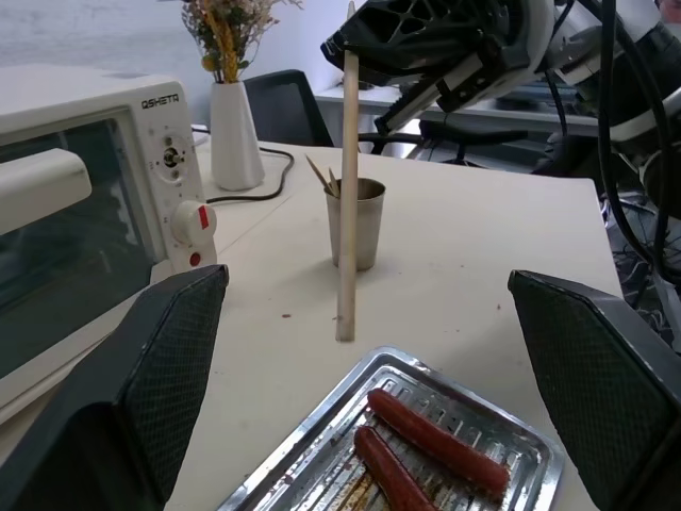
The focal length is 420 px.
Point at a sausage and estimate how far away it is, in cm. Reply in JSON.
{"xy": [469, 463], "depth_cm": 24.1}
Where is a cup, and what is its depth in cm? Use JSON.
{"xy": [369, 191], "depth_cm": 44.0}
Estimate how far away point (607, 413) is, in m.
0.067
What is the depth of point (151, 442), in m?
0.063
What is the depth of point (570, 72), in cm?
26.2
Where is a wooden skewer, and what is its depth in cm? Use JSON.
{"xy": [351, 80], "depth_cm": 16.6}
